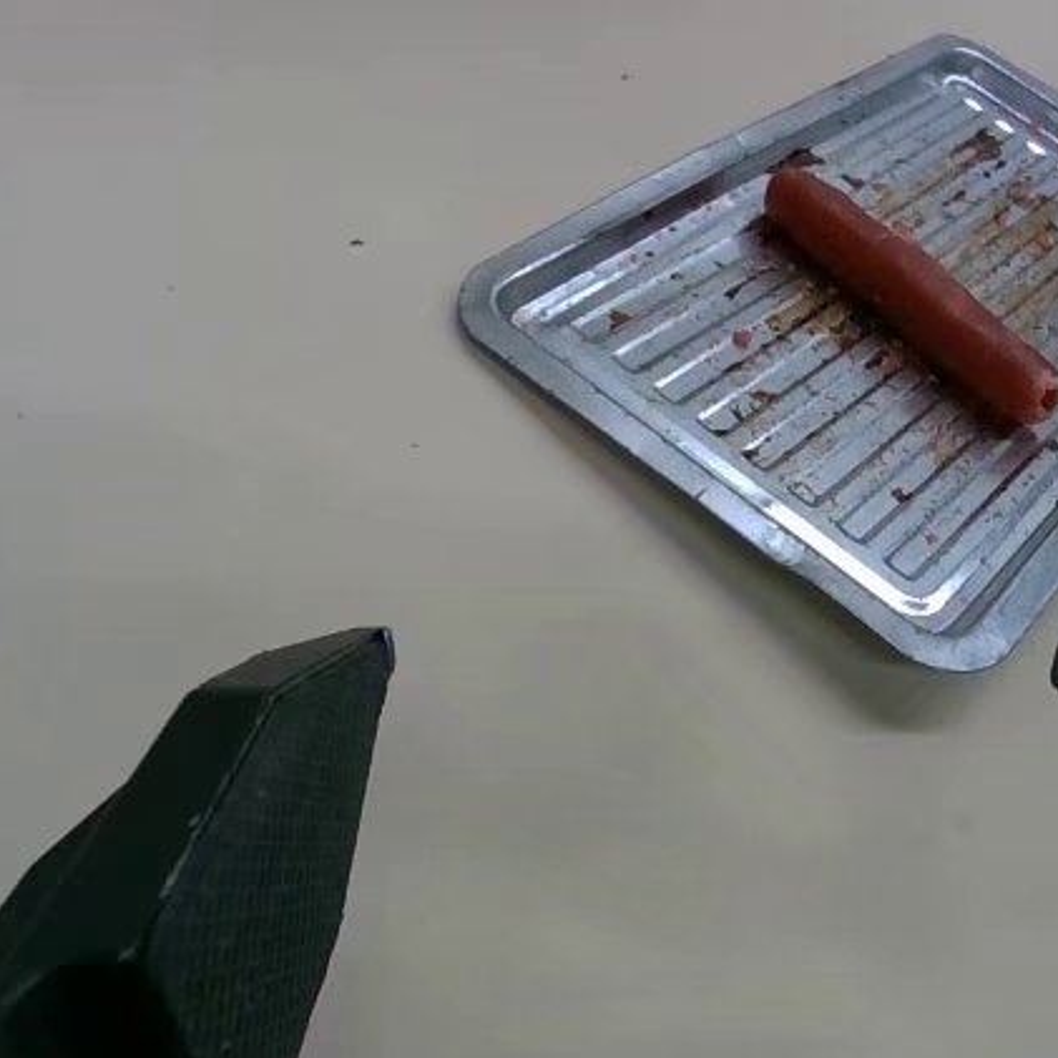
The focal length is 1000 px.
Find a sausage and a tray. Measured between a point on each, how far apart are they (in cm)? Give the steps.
Sausage: pixel (916, 292), depth ~ 24.3 cm
Tray: pixel (684, 312), depth ~ 24.2 cm
Difference across the image ~ 5.7 cm
Depth difference = 24.3 - 24.2 = 0.1 cm
Straight-line distance = sqrt(difference across the image**2 + depth difference**2) = sqrt(5.7**2 + 0.1**2) = 5.7 cm
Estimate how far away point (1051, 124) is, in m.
0.330
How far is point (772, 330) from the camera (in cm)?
24.5
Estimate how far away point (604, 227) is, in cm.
24.5
